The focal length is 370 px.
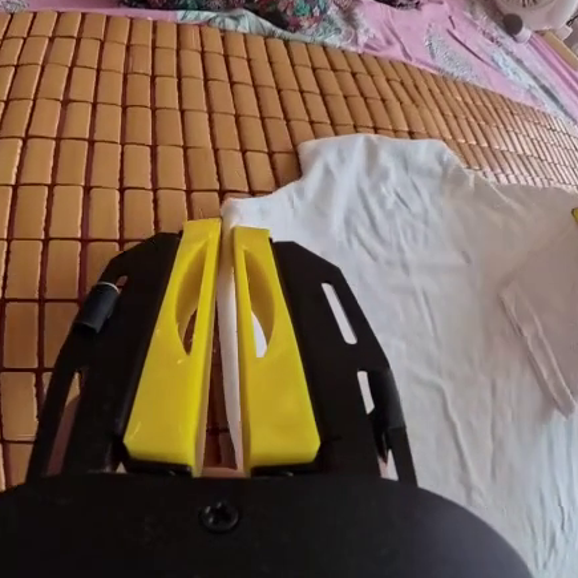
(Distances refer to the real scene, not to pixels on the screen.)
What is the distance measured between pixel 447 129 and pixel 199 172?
29.3 centimetres

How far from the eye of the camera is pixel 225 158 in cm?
25.3

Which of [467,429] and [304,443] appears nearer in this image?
[304,443]

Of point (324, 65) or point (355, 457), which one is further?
point (324, 65)

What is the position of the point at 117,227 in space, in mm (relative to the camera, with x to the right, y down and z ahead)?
(-103, -35, 206)

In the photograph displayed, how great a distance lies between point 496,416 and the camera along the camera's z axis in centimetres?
28.3

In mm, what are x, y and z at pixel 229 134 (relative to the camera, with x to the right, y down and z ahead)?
(-43, -115, 261)

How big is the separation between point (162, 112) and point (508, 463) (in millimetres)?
397

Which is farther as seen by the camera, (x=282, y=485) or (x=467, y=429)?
(x=467, y=429)

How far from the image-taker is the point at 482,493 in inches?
10.16

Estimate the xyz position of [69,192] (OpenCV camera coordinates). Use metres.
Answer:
(-0.134, -0.056, 0.197)

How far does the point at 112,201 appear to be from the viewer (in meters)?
0.21

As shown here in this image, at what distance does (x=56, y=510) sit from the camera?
0.05m

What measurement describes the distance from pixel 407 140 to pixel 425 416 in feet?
0.76

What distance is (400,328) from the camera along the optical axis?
0.27 meters

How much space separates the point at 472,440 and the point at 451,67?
0.47m

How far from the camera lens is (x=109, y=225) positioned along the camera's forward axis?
0.20 meters

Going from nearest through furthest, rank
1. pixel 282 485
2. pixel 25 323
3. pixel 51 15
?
1. pixel 282 485
2. pixel 25 323
3. pixel 51 15

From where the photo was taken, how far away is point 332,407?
0.07 metres

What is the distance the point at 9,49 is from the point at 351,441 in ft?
1.12

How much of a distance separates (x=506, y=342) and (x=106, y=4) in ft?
1.58

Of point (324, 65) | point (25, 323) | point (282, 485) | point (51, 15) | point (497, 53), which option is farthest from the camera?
point (497, 53)

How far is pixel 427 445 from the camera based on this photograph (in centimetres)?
24.9
